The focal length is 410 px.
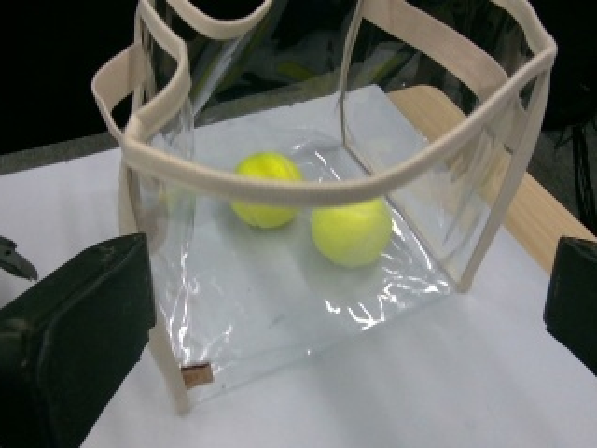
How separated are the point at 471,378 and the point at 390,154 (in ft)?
0.799

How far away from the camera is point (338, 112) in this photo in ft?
1.587

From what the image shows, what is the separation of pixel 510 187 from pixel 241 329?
219 mm

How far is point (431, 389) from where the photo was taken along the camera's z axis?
29.3cm

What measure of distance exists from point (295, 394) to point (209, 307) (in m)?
0.098

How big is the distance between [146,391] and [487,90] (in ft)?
1.064

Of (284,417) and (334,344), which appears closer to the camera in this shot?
(284,417)

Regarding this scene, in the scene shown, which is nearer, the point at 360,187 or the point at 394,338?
the point at 360,187

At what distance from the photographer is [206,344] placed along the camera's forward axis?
312 millimetres

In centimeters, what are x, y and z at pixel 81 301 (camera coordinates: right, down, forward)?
(-3.3, 1.2, 6.3)

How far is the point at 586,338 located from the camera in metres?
0.076

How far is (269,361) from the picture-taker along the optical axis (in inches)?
12.01

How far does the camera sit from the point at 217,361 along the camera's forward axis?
0.999 feet

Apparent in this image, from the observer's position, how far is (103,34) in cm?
107.3

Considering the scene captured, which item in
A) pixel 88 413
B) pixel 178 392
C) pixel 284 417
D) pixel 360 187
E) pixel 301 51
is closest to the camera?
pixel 88 413

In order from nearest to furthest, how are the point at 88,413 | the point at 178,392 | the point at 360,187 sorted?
the point at 88,413
the point at 360,187
the point at 178,392

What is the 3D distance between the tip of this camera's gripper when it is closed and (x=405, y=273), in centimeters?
25.5

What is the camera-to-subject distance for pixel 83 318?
0.208 ft

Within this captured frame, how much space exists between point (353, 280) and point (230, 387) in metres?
0.130

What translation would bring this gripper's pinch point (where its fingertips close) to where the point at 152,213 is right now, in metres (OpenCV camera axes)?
(-0.073, -0.013, 0.056)

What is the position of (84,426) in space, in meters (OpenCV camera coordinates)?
(-0.033, 0.032, 0.064)

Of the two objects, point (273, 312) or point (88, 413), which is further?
point (273, 312)

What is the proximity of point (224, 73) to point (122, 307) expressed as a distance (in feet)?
0.891

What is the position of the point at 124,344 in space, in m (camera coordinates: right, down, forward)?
(-0.032, 0.022, 0.075)

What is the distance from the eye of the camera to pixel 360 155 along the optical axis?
1.440 feet

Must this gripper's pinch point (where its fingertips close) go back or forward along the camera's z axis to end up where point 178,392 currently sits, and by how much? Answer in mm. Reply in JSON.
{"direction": "forward", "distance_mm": 145}

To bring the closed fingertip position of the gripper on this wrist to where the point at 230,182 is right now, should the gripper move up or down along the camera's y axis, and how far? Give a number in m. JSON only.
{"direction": "up", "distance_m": 0.021}
